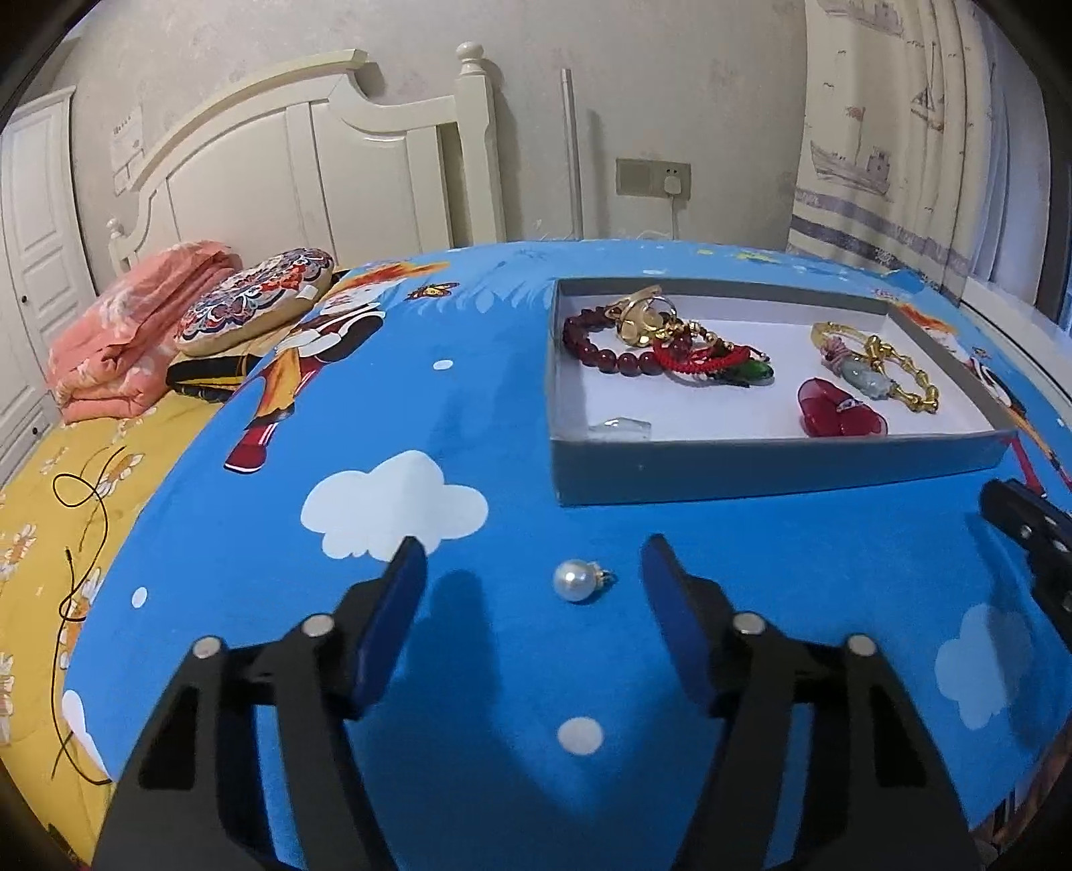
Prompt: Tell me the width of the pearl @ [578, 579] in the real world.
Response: 1.5cm

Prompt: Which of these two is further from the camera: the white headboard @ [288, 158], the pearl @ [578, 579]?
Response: The white headboard

